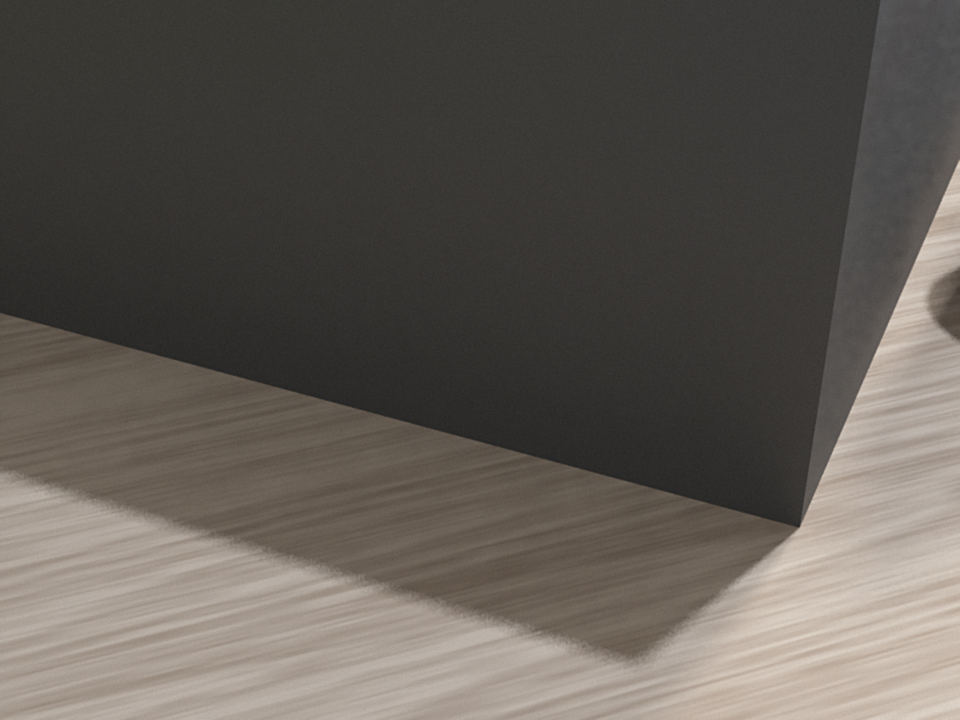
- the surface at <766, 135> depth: 51.5 centimetres
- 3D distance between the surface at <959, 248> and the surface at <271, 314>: 28.6 centimetres
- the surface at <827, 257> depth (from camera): 52.8 centimetres
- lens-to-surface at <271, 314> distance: 62.5 centimetres
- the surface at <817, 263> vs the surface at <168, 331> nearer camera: the surface at <817, 263>
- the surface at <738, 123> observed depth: 51.7 centimetres
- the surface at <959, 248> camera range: 73.1 centimetres
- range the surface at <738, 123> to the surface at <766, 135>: 0.9 centimetres
